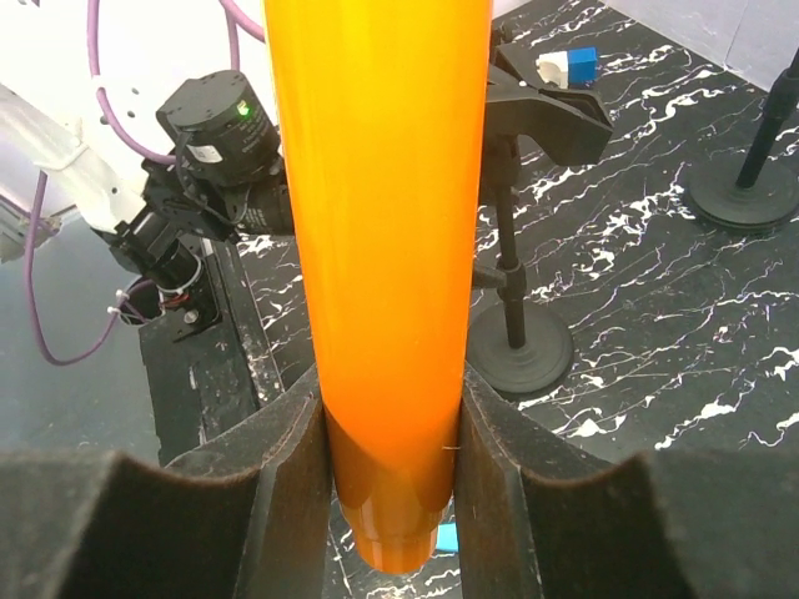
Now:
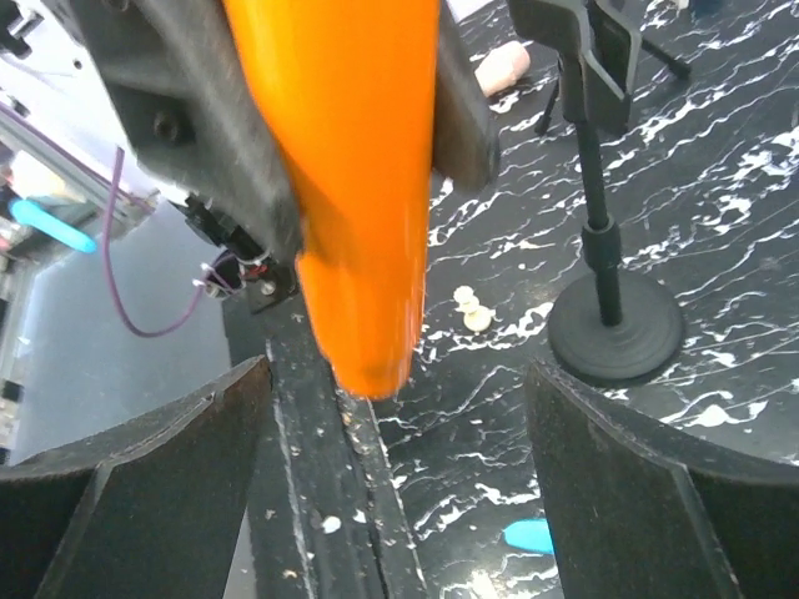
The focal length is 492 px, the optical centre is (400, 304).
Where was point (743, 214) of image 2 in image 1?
[609, 263]
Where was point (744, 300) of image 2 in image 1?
[610, 333]
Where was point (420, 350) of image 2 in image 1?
hidden
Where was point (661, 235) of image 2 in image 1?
[548, 278]
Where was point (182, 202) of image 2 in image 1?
[110, 229]
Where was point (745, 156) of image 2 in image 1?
[611, 217]
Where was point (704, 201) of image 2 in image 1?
[581, 252]
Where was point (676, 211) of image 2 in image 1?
[559, 259]
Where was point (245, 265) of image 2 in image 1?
[165, 292]
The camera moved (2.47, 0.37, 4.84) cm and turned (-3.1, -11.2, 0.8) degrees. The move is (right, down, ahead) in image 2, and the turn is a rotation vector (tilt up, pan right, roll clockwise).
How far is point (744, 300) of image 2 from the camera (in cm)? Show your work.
Same point in image 1: (610, 333)
Lens distortion: small
Without the rotation = (610, 333) rotated by (3.1, 11.2, -0.8) degrees = (736, 304)
Shift in x = 736 - 744 = -8 px, too small to triangulate
Depth ≈ 39.2 cm
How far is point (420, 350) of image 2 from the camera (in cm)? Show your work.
Same point in image 1: hidden, so can't triangulate
Depth ≈ 49.3 cm
